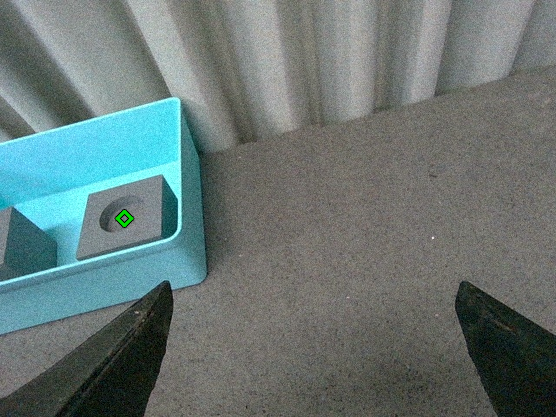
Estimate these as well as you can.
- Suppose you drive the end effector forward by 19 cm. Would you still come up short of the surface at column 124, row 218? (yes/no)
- yes
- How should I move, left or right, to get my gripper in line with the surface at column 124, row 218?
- left
